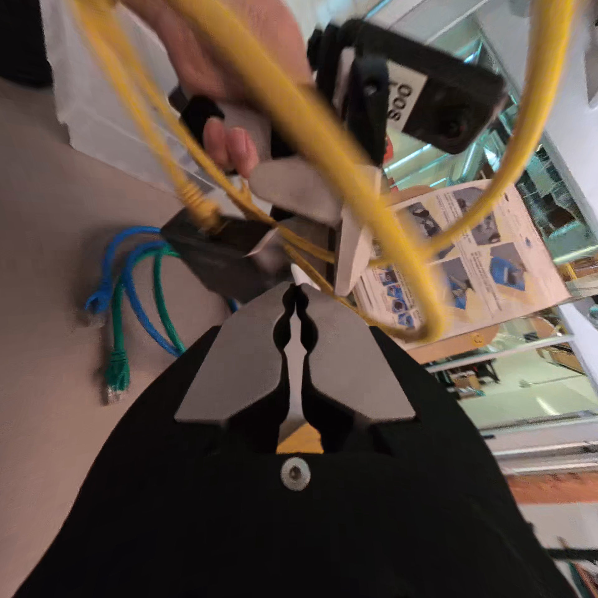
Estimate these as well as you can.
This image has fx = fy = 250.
Query: At what distance from the camera does the surface at (566, 164) appear?
a: 455 inches
b: 258 inches
c: 147 inches
d: 83 inches
Result: d
Query: How far back from the lens is the printed sheet near (469, 258)?
a: 11 inches
b: 6 inches
c: 19 inches
d: 3 inches
Result: c
Query: which is deeper the surface at (171, 254) or the yellow plug near (200, 210)
a: the yellow plug near (200, 210)
b: the surface at (171, 254)
Result: b
Query: So how far is the switch near (220, 258) from the surface at (315, 393)? Round it.
Result: 3 inches.
Query: Give me the direct distance from the yellow plug near (200, 210) to the printed sheet near (469, 258).
a: 36 inches
b: 21 inches
Result: b
